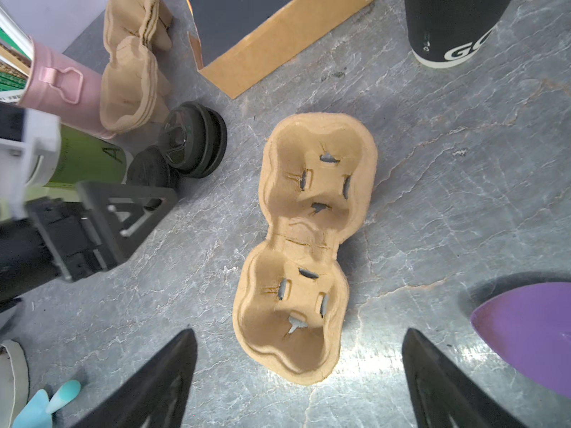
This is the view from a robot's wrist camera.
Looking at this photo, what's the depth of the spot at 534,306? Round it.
16 cm
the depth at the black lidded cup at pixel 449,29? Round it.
16 cm
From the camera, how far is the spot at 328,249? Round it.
20 cm
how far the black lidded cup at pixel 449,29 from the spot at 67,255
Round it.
32 cm
